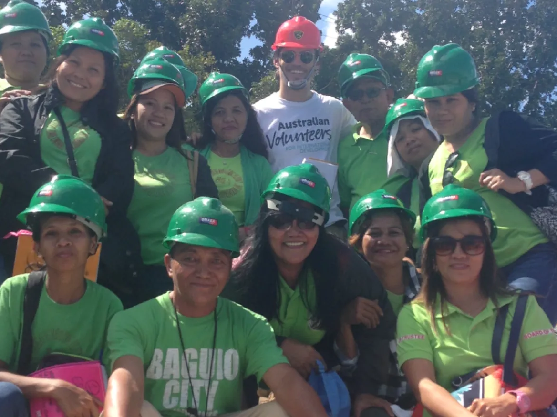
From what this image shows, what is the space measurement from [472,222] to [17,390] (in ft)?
7.76

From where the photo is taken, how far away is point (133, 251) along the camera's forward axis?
3.98 m

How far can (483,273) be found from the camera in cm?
368

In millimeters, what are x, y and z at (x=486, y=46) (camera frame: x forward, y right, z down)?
(22522, 6620, -5173)

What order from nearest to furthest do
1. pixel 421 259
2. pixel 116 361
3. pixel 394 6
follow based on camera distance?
pixel 116 361
pixel 421 259
pixel 394 6

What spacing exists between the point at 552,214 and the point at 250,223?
5.99 feet

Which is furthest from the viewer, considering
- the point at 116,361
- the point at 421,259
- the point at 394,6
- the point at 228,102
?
the point at 394,6

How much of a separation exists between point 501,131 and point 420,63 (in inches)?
27.7

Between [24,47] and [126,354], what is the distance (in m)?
2.11

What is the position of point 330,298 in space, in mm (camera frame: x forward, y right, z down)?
(3838, 283, 496)

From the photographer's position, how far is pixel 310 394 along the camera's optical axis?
3260 millimetres

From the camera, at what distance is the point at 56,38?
36.3 ft

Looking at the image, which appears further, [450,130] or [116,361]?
[450,130]

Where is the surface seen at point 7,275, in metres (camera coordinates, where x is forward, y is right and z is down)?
(3.78, -1.50, 0.37)

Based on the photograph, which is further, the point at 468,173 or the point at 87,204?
the point at 468,173

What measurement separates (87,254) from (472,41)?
21391mm

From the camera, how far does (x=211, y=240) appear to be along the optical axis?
332cm

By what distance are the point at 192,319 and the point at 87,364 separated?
0.54 metres

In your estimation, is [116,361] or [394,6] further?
[394,6]

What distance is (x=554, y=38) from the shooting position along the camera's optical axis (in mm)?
24052

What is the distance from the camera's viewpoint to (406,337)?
357 cm

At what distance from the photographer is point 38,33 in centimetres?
419

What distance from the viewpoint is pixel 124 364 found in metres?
3.10
